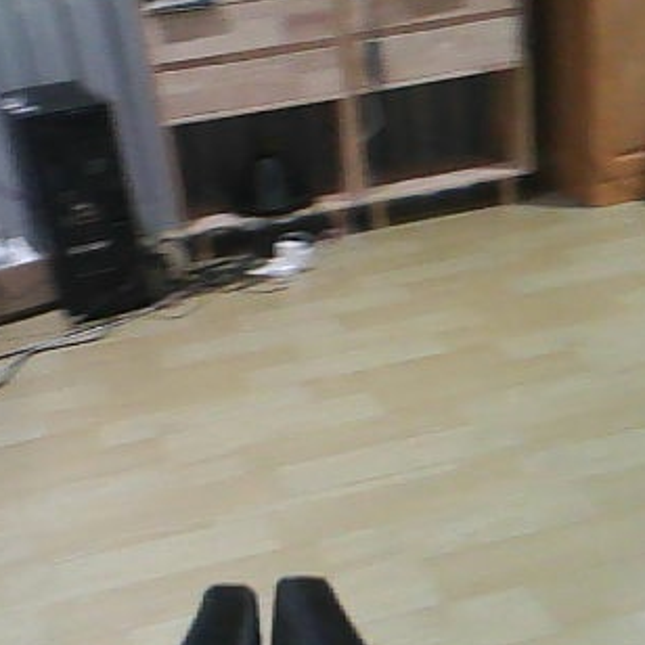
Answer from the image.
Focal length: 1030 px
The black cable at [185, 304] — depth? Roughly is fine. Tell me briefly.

The depth of the black cable at [185, 304] is 3038 mm.

